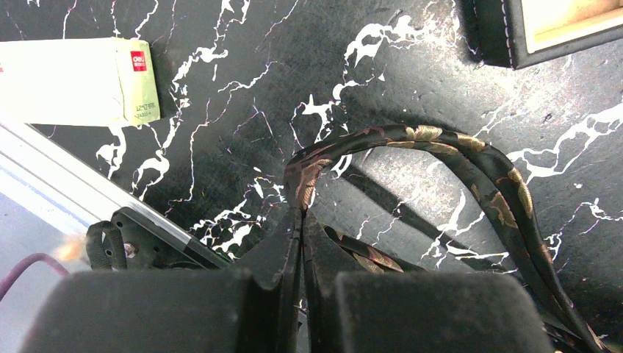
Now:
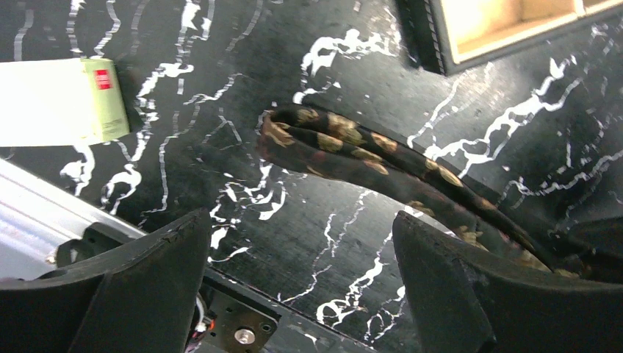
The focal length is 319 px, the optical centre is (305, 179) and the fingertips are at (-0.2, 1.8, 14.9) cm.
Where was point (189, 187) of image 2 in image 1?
[216, 178]
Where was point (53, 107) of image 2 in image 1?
[88, 86]
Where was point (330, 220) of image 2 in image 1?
[363, 227]
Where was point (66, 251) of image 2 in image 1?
[96, 232]
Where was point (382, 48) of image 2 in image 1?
[437, 38]
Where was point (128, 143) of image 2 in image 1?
[160, 128]
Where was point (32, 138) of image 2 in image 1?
[70, 117]
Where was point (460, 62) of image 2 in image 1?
[535, 51]
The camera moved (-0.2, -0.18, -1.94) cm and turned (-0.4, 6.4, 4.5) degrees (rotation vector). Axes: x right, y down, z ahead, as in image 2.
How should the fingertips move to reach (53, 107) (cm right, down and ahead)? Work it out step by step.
Match in image 1: (88, 86)
Lens distortion: small
With the camera's turn undone = (88, 86) rotated by (0.4, -6.4, -4.5) degrees = (23, 95)
Shift in x = 23 - 53 = -30 px
Pixels from centre = 23 - 305 = -282 px
Depth = (focal length · move right - pixels from centre · move ahead) / shift = (319 · (-0.2) - (-282) · (-1.94)) / (-30) = (-63.8 - 547.08) / (-30) = -610.88 / (-30) = 20.4 cm
Right of the camera ≈ -16.4 cm
Down from the camera ≈ -4.7 cm
Offset = (right, down, depth) - fingertips = (-16.4, -4.7, 20.4) - (-0.2, 1.8, 14.9) = (-16.2, -6.5, 5.5) cm
Would the fingertips close on that exact spot? no
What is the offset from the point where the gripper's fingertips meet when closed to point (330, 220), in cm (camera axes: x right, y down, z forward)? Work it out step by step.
Match in image 1: (363, 227)
Lens distortion: small
With the camera's turn undone = (363, 227) rotated by (0.4, -6.4, -4.5) degrees = (330, 221)
Shift in y = 221 - 220 = 1 px, too small to triangulate
Depth ≈ 26.0 cm
Right of the camera = (x - centre x) · depth / focal length = (330 - 305) · 26.0 / 319 = 2.0 cm
Down from the camera = (y - centre y) · depth / focal length = (220 - 179) · 26.0 / 319 = 3.3 cm
Offset = (right, down, depth) - fingertips = (2.0, 3.3, 26.0) - (-0.2, 1.8, 14.9) = (2.2, 1.5, 11.1) cm
Would the fingertips close on that exact spot? no
